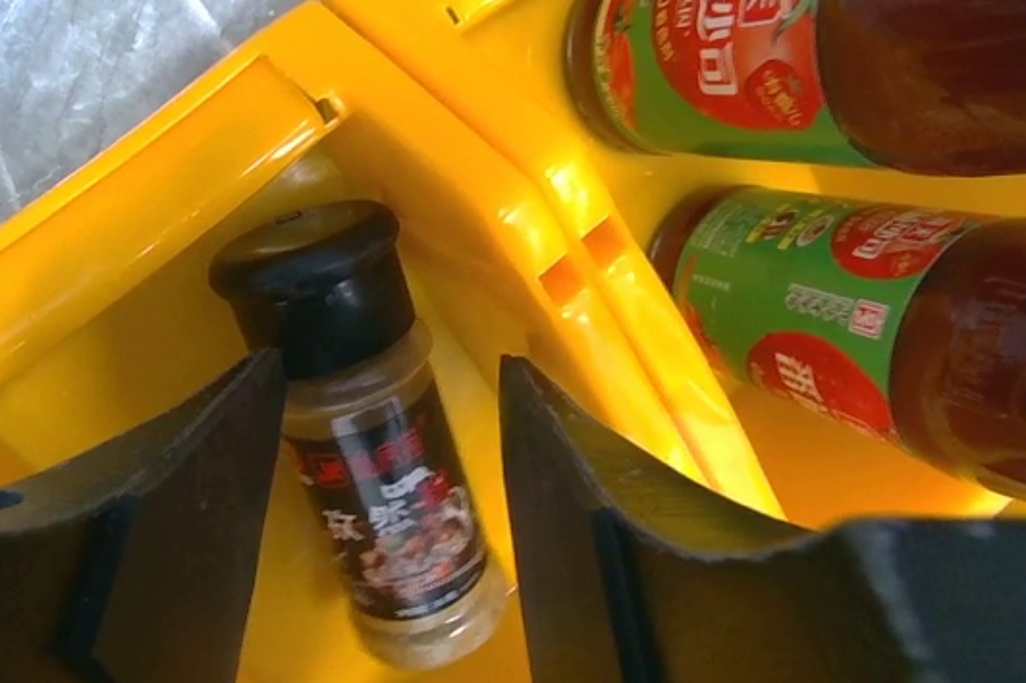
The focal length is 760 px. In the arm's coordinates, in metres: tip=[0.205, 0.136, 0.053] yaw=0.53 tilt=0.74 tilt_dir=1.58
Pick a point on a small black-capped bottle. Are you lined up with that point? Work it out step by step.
Small black-capped bottle: at (313, 282)
Going straight down, the gripper lands at: (388, 367)
Gap right in the picture ≈ -0.014 m
Gap up in the picture ≈ 0.019 m
Picture right, in the arm's axes = (cos(yaw), sin(yaw)) = (cos(0.53), sin(0.53)) = (0.863, 0.506)
Picture up, in the arm's axes = (-sin(yaw), cos(yaw)) = (-0.506, 0.863)
Move = gap right × picture right + gap up × picture up = -0.014 × (0.863, 0.506) + 0.019 × (-0.506, 0.863) = (-0.022, 0.009) m
New position = tip + move = (0.205, 0.136) + (-0.022, 0.009) = (0.183, 0.145) m
Distance to move = √((-0.022)² + 0.009²) = 0.024 m
Lined up (within 0.02 m)? 0.024 ≥ 0.02, so no
